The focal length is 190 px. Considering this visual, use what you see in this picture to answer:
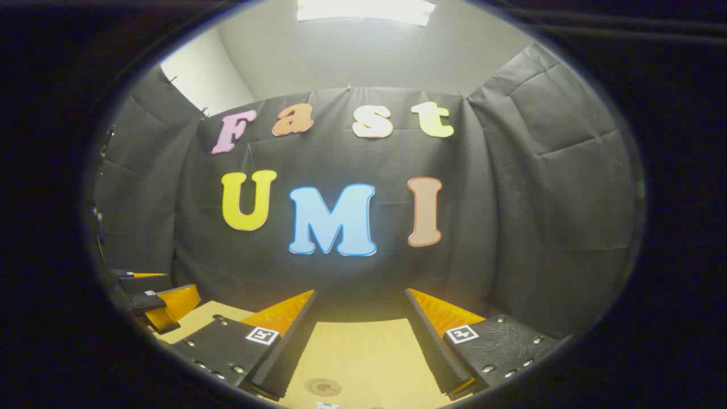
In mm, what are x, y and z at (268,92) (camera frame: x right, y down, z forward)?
(-1098, -1526, 1466)

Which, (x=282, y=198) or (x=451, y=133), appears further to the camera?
(x=451, y=133)

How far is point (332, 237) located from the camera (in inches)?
25.84

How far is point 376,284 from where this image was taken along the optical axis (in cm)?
66.9

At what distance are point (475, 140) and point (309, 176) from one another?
2.935ft

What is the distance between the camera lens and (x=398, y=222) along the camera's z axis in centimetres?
71.5

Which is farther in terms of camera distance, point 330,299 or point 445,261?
point 445,261

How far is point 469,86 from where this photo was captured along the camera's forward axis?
4.634 ft

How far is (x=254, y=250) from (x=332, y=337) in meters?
0.480

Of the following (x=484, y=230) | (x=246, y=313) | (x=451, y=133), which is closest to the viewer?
(x=246, y=313)

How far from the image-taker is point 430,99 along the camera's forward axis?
0.934 meters

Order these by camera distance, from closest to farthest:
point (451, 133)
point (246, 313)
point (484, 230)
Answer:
1. point (246, 313)
2. point (484, 230)
3. point (451, 133)

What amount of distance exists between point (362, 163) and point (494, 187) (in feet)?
2.172

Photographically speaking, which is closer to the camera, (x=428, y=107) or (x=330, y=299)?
(x=330, y=299)

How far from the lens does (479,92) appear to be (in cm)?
82.4

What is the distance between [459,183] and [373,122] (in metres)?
0.541

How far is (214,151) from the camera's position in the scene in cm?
65.6

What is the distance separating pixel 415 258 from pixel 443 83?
2120 millimetres

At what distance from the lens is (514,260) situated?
21.37 inches

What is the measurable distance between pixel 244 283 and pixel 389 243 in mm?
643

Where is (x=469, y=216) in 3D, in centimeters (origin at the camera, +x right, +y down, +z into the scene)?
(48.7, 4.0, 74.6)

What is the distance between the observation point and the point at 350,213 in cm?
67.8

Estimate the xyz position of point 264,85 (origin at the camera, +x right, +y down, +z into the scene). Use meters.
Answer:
(-1.132, -1.590, 1.362)
